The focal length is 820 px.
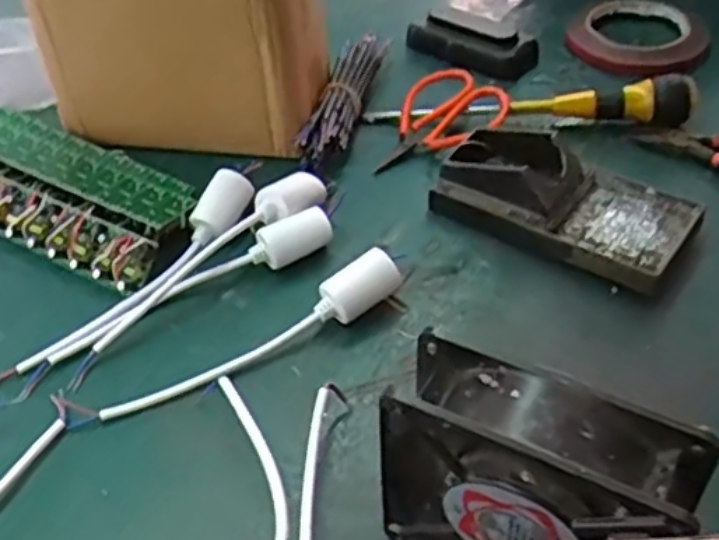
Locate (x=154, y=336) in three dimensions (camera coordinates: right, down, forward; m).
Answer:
(-0.126, 0.041, 0.499)

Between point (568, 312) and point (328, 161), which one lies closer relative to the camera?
point (568, 312)

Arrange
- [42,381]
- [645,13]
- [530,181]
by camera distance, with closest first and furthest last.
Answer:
[42,381]
[530,181]
[645,13]

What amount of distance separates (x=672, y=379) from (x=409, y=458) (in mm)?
178

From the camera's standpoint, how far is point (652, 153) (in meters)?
0.58

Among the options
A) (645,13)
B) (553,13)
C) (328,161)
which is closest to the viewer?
(328,161)

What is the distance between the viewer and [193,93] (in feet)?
1.92

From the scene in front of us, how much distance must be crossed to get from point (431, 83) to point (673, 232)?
221mm

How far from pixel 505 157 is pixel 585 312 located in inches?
5.17

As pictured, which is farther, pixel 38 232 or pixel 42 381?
pixel 38 232

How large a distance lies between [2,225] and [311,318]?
239mm

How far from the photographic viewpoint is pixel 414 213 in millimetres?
576

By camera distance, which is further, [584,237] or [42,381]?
[584,237]

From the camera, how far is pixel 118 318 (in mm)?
501

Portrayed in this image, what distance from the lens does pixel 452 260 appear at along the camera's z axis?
534 millimetres

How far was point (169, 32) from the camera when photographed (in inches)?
21.68

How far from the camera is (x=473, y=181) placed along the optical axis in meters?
0.55

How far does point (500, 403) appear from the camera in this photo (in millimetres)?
317

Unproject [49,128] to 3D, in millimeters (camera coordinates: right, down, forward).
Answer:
(-239, -110, 624)

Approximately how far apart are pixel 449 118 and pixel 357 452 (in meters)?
0.30

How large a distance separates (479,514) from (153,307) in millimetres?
259

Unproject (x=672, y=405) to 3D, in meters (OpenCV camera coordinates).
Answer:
(0.174, 0.075, 0.466)

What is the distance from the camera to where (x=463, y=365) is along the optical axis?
0.34 meters
